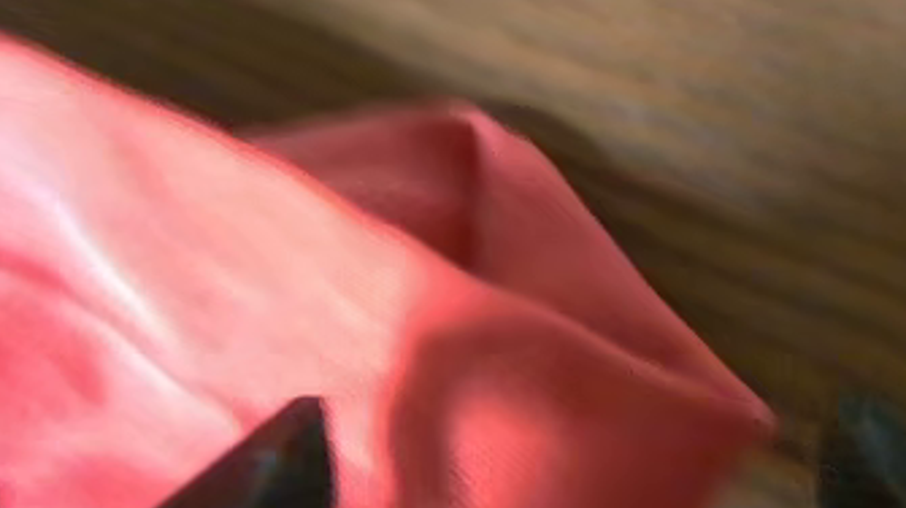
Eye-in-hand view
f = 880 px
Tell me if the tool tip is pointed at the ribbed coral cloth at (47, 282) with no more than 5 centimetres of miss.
No

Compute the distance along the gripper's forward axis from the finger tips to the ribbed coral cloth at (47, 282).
Approx. 5.6 centimetres

